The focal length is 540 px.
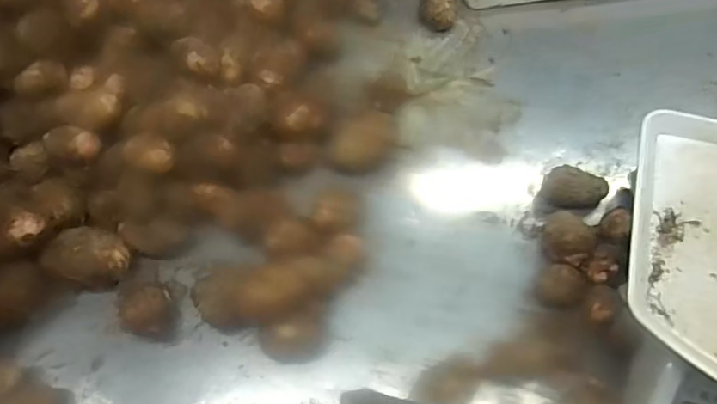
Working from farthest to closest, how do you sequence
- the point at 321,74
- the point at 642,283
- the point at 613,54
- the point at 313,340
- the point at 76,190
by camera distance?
the point at 613,54 → the point at 321,74 → the point at 76,190 → the point at 313,340 → the point at 642,283

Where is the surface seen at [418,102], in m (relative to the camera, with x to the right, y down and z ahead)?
(0.069, -0.115, 0.628)

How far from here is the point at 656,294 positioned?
1.302ft

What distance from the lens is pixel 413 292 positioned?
527 mm

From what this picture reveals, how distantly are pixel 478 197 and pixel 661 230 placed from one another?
188 mm

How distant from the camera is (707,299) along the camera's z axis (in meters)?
0.397

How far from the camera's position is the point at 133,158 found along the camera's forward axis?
521mm

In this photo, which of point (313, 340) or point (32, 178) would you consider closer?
point (313, 340)

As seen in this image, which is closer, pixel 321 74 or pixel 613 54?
pixel 321 74

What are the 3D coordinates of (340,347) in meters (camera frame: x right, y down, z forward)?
(-0.017, 0.136, 0.503)

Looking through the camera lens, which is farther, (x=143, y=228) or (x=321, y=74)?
(x=321, y=74)

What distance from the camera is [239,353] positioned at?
505mm

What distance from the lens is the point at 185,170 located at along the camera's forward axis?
0.533m

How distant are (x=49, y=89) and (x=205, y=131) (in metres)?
0.172

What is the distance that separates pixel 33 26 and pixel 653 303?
1.973 ft

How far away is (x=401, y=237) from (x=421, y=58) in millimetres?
245

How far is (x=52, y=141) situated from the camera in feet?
1.800

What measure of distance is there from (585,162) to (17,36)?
0.590 meters

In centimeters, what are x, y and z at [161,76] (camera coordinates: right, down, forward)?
(-20.5, -13.0, 56.7)

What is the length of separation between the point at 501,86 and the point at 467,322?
11.58 inches

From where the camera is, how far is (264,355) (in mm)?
503

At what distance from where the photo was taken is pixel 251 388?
1.614 feet

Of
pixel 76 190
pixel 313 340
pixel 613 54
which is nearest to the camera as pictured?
pixel 313 340
